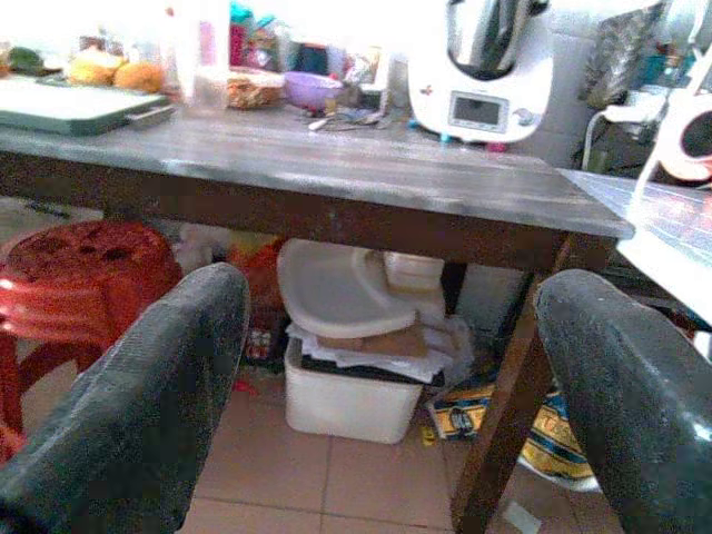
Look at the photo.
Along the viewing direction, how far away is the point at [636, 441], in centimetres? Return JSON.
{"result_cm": 6.6}

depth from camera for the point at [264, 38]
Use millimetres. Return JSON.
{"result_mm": 1047}

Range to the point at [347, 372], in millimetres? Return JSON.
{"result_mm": 973}

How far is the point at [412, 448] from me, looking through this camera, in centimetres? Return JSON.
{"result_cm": 107.8}

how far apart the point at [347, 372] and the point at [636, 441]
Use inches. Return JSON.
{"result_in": 36.8}

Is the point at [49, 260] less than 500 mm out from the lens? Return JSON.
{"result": false}

